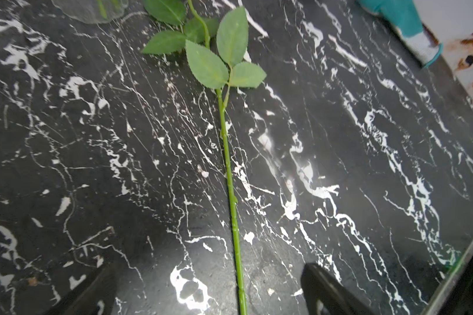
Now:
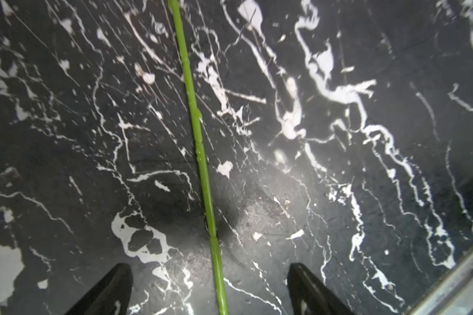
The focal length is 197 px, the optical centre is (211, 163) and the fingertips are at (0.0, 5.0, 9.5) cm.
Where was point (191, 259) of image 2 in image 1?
[224, 308]
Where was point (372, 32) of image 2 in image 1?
[333, 157]
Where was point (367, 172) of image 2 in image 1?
[341, 247]
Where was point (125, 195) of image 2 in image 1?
[182, 252]
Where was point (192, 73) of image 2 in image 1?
[231, 173]
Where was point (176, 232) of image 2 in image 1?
[215, 284]
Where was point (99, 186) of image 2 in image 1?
[166, 244]
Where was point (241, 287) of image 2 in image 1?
out of view
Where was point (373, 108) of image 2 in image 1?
[339, 202]
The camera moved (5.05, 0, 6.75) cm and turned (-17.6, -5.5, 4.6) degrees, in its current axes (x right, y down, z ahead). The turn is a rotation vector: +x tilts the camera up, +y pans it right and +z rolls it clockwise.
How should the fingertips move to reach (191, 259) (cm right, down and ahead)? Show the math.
Same point in image 1: (224, 308)
Lens distortion: small
Without the rotation = (224, 308) rotated by (17.6, 5.5, -4.6) degrees = (248, 229)
Shift in x = 248 - 191 = 57 px
Pixels from centre = 248 - 211 = 37 px
Depth = (focal length * move right - pixels from centre * move ahead) / shift = (197 * 5.05 - 37 * 6.75) / 57 = (994.85 - 249.75) / 57 = 745.1 / 57 = 13.1 cm
Right of the camera ~ -1.3 cm
Down from the camera ~ 6.0 cm
Offset = (right, down, depth) - fingertips = (-1.3, 6.0, 13.1) - (0.0, 5.0, 9.5) = (-1.3, 1.0, 3.6) cm
Between the fingers? no
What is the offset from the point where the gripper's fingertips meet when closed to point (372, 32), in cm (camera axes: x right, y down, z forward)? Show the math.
Same point in image 1: (333, 157)
Lens distortion: small, but non-square pixels can throw off triangulation
Depth ~ 14.5 cm
Right of the camera ~ 11.9 cm
Down from the camera ~ -9.0 cm
Offset = (right, down, depth) - fingertips = (11.9, -9.0, 14.5) - (0.0, 5.0, 9.5) = (11.9, -14.0, 5.0) cm
Between the fingers? no
